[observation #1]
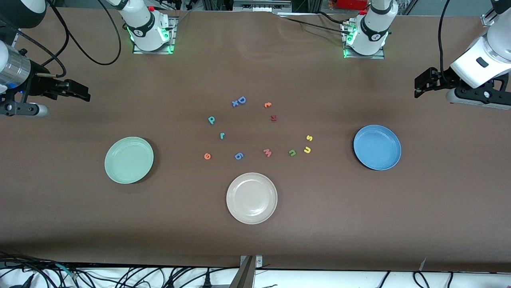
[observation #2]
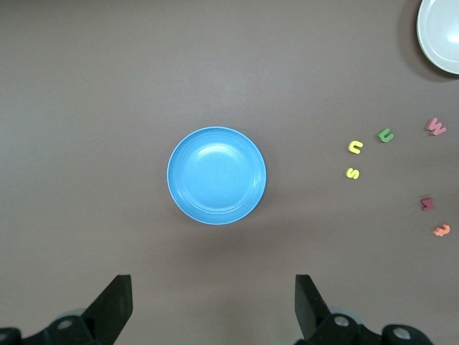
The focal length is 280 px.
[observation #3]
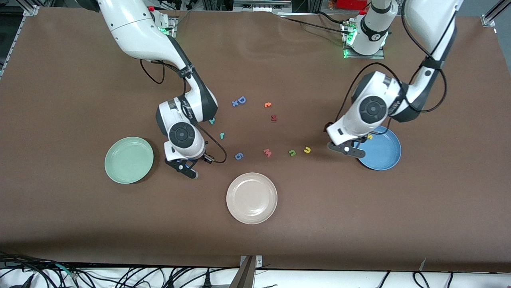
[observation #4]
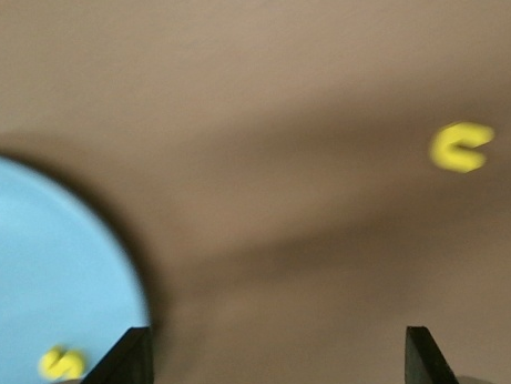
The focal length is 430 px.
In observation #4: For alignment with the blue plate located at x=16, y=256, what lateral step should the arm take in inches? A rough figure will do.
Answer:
Lining my fingers up with the blue plate located at x=16, y=256 takes a sideways move of 6 in to the left.
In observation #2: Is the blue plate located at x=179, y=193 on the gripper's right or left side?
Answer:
Aligning the TCP with the blue plate located at x=179, y=193 requires a shift to the left.
